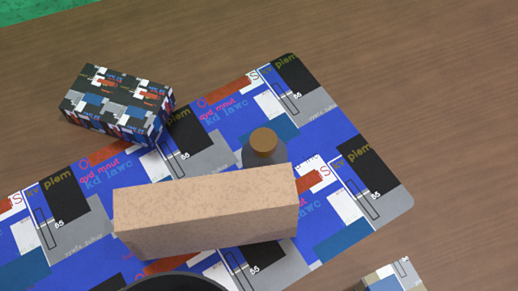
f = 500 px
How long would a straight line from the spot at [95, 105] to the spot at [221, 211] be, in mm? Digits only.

256

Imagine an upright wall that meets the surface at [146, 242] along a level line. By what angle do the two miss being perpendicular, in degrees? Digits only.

90

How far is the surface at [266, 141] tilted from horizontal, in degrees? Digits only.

0

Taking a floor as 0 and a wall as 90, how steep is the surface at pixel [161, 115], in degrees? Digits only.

89

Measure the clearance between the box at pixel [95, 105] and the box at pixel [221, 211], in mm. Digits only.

100

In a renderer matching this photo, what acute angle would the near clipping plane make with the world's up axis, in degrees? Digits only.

62

